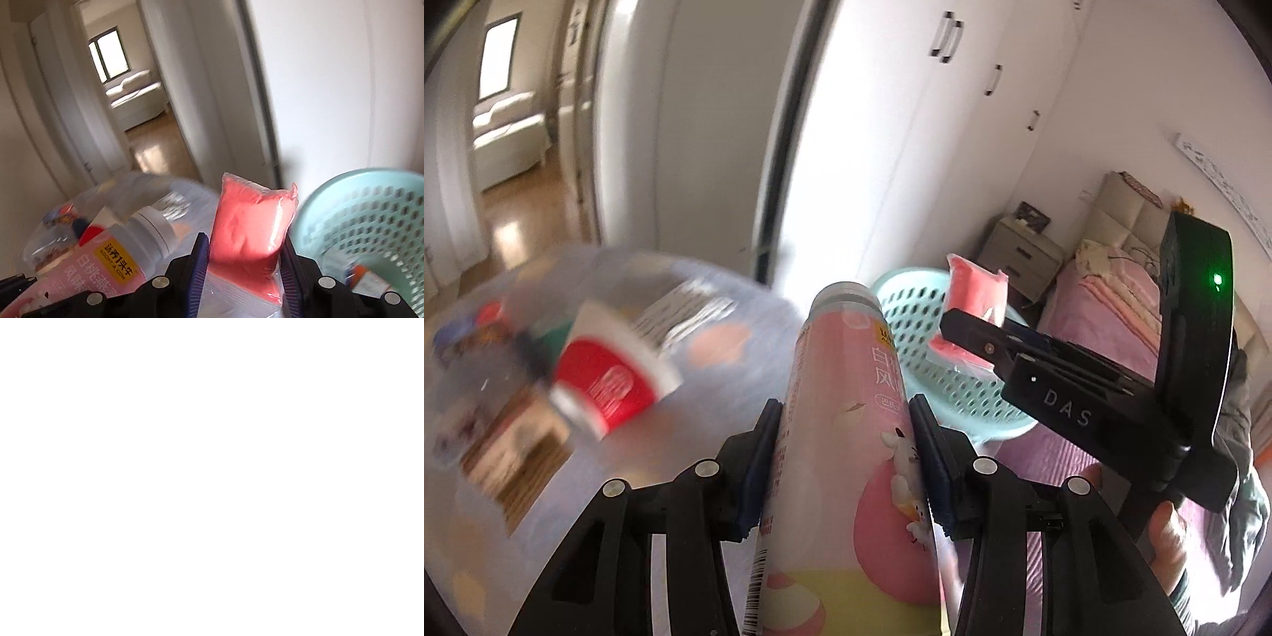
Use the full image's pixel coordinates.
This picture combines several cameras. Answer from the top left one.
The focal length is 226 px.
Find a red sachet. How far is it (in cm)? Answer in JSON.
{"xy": [251, 237], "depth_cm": 11.2}
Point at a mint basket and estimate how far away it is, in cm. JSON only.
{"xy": [409, 241], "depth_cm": 32.9}
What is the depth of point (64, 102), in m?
1.554
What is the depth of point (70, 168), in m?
1.877
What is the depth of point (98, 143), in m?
1.937
